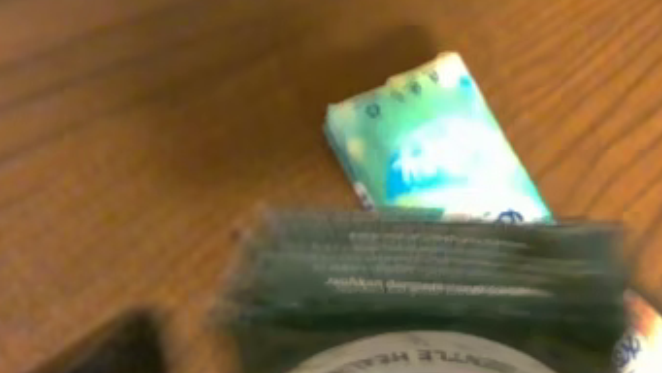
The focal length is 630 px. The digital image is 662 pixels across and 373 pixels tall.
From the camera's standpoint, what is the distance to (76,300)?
216mm

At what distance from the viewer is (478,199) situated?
207mm

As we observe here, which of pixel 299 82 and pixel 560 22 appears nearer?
pixel 299 82

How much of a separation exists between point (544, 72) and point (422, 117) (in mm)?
78

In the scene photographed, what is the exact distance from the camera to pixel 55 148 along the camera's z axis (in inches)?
8.77

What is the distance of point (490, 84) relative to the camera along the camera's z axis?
0.822 ft

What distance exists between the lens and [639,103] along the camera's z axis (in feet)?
0.849

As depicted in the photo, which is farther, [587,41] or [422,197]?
[587,41]

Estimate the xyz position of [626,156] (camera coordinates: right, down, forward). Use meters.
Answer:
(0.126, -0.012, 0.253)

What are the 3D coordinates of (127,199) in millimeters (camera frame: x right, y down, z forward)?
(-66, 3, 223)

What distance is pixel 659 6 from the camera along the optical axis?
0.270m

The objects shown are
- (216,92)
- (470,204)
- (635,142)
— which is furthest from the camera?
(635,142)

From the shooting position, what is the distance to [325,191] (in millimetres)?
233

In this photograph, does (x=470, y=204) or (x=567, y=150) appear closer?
(x=470, y=204)

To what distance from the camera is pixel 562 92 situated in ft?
0.835

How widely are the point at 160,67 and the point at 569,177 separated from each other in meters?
0.163

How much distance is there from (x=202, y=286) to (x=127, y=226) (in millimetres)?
32

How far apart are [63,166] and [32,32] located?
0.159 feet

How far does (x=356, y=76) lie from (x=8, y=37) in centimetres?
11.9

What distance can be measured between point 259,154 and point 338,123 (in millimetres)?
33

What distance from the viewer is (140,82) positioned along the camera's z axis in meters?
0.231

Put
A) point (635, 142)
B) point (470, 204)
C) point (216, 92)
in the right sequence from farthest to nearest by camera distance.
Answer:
point (635, 142) > point (216, 92) > point (470, 204)

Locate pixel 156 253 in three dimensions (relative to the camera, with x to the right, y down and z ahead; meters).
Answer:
(-0.056, 0.021, 0.222)
